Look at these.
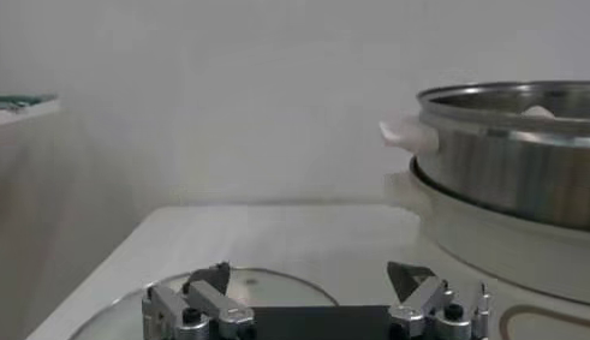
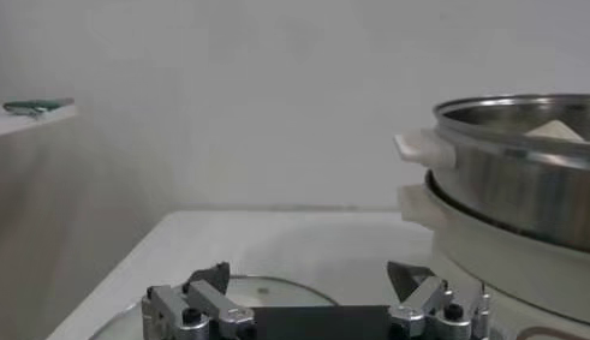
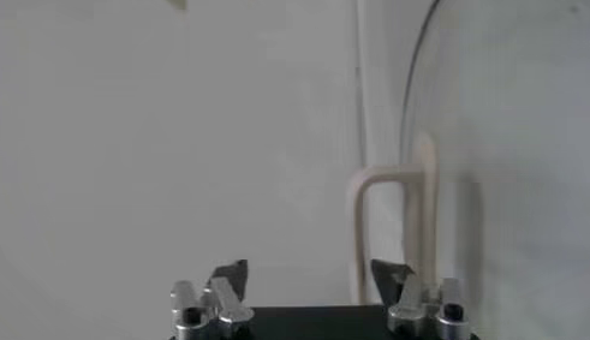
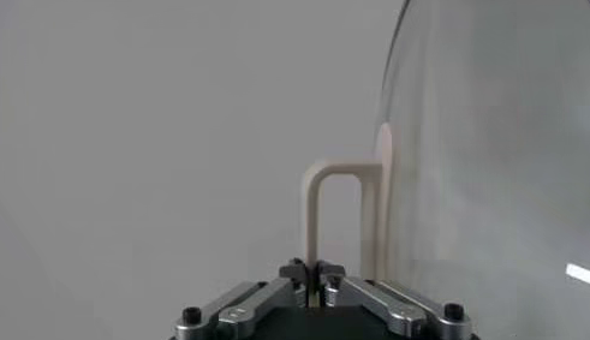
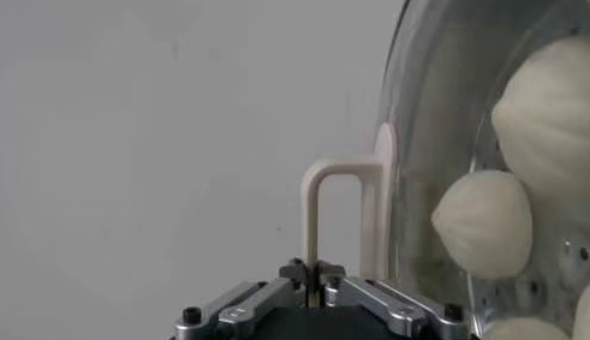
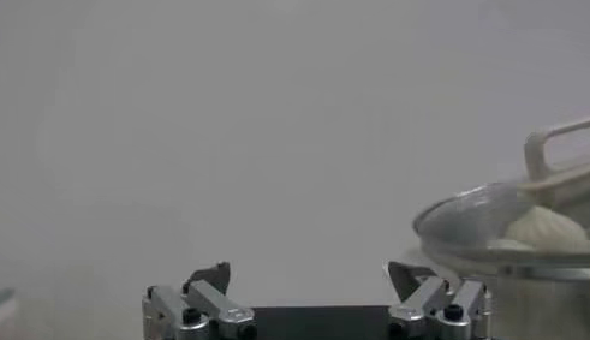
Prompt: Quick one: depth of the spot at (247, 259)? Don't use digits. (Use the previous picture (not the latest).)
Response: Fifty-two centimetres

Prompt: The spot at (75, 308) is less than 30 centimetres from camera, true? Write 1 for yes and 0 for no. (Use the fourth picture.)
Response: 0

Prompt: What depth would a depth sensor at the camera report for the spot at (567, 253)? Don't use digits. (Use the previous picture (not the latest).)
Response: Twenty-two centimetres

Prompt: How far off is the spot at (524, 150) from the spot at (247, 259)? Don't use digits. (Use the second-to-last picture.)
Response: Thirty-nine centimetres

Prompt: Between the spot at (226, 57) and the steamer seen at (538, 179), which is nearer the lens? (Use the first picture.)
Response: The steamer seen at (538, 179)

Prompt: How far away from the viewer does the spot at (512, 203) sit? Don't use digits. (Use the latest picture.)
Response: Forty-three centimetres

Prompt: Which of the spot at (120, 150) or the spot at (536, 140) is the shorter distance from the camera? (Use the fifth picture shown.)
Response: The spot at (536, 140)

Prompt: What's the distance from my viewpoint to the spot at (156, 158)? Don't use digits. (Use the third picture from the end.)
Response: Fifty-nine centimetres

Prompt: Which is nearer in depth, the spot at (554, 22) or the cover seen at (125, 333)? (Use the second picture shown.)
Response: The cover seen at (125, 333)

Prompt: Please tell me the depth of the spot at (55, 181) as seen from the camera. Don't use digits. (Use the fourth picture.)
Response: Sixty centimetres

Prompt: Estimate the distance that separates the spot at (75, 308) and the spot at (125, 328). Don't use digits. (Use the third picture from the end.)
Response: Nine centimetres

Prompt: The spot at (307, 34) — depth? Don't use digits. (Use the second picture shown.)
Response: Sixty-four centimetres

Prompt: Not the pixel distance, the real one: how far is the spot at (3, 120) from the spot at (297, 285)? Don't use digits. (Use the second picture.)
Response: Forty-one centimetres

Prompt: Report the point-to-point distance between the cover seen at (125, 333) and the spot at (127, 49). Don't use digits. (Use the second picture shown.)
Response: Forty-seven centimetres

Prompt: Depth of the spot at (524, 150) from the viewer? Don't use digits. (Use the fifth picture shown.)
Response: Twenty centimetres

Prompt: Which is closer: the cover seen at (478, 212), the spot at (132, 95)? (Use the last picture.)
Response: The cover seen at (478, 212)

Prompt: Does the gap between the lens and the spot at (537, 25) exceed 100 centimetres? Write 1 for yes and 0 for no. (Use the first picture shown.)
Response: 0

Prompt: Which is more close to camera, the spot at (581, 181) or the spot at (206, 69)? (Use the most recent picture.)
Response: The spot at (581, 181)

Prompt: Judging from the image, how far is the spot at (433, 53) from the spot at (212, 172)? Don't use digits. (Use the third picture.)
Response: Forty centimetres

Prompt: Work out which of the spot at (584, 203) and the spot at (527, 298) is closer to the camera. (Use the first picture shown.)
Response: The spot at (584, 203)

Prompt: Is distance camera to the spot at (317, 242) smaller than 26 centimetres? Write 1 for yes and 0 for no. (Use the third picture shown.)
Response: 0

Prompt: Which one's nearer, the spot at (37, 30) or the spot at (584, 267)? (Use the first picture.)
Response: The spot at (584, 267)

